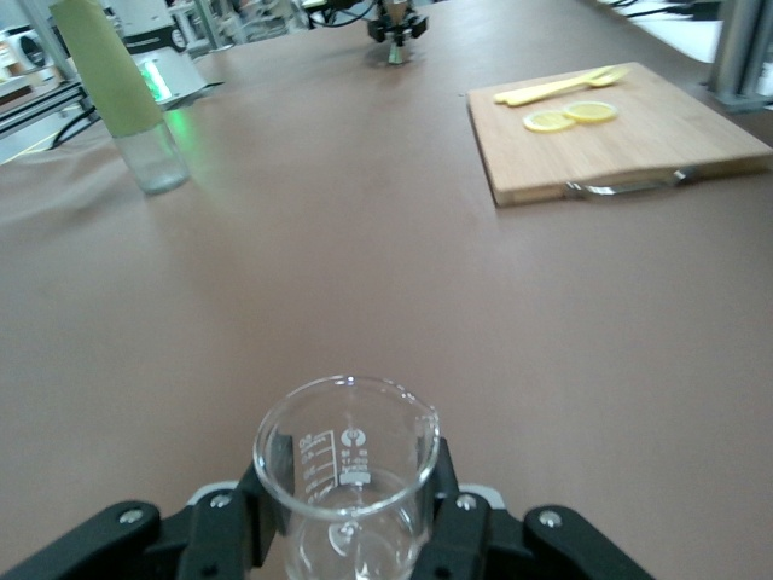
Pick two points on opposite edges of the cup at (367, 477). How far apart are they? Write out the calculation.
True size ≈ 4.6 cm
Opposite edges: (259, 477), (428, 477)
Size in the image = 428 − 259 = 169 px
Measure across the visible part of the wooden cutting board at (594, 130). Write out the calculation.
True size ≈ 24.2 cm
Opposite edges: (480, 146), (718, 113)
Size in the image = √((718 − 480)² + (146 − 113)²) = 240 px
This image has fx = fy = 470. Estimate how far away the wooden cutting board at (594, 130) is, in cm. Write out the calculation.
Depth = focal length × true size / size in the image = 470 × 24.2 / 240 = 47.4 cm
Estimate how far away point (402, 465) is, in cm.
18.2
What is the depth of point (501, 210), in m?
0.435
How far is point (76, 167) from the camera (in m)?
0.825
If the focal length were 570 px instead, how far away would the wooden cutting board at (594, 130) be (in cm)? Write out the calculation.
Depth = focal length × true size / size in the image = 570 × 24.2 / 240 = 57.5 cm
